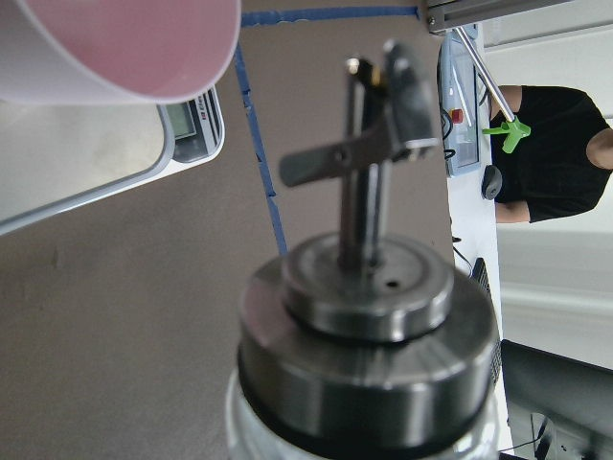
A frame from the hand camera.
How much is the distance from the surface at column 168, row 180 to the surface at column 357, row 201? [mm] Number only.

147

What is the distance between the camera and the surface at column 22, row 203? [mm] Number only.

178

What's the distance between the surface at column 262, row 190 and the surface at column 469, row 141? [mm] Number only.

828

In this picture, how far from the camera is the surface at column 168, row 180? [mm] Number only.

273

